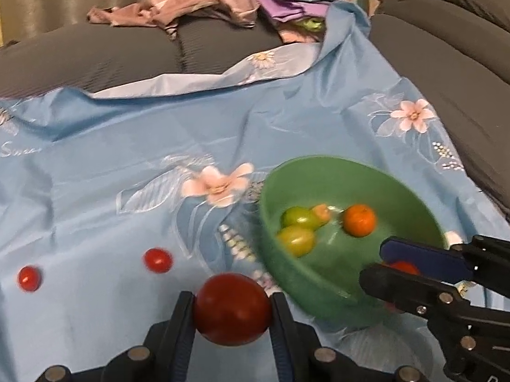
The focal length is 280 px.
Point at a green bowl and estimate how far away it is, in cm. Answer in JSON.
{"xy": [320, 280], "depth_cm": 20.1}
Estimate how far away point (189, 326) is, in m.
0.102
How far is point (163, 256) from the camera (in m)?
0.279
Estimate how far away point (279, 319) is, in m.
0.099
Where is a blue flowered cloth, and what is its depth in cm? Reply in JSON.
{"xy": [66, 182], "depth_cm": 36.1}
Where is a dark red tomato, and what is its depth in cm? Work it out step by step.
Location: (230, 307)
Endpoints: (193, 309), (270, 309)
Apparent size = 270 - 193 = 77 px
True size ≈ 3.0 cm
Depth = focal length × true size / apparent size = 280 × 3.0 / 77 = 10.9 cm
